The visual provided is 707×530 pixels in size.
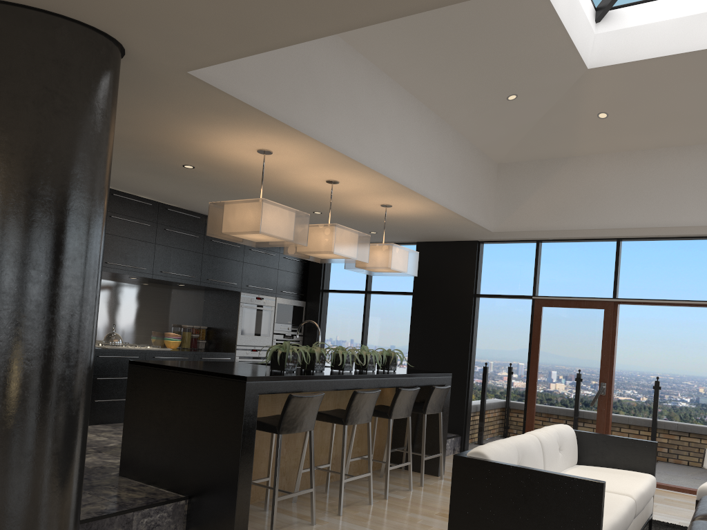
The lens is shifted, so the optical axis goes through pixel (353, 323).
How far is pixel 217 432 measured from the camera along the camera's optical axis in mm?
3937

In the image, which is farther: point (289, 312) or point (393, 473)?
point (289, 312)

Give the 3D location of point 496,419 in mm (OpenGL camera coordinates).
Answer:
(1803, -1207, -7672)

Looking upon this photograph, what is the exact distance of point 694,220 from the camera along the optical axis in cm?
606

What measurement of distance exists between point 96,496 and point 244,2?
304 centimetres

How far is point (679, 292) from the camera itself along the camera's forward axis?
664cm

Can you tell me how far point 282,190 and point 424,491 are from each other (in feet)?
10.4

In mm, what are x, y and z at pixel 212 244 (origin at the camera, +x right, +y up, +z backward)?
(-1774, 990, -7657)

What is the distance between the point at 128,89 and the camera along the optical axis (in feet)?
11.9

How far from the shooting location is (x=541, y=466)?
13.5ft

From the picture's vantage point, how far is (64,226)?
284 centimetres

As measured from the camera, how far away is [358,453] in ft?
19.9

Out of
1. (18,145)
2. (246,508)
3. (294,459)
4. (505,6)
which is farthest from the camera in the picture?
(294,459)

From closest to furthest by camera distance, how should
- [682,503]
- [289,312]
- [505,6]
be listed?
[505,6] → [682,503] → [289,312]

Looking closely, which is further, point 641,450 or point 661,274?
point 661,274

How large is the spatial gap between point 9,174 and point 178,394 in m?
1.87

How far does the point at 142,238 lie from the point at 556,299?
486 centimetres

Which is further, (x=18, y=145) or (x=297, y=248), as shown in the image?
(x=297, y=248)

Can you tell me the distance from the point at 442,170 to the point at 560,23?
169 centimetres

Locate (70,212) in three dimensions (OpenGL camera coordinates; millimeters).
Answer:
(-1328, 521, -2856)

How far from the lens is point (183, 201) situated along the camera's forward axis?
22.4 ft

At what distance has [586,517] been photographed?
3051 millimetres

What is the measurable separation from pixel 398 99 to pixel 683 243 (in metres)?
3.67
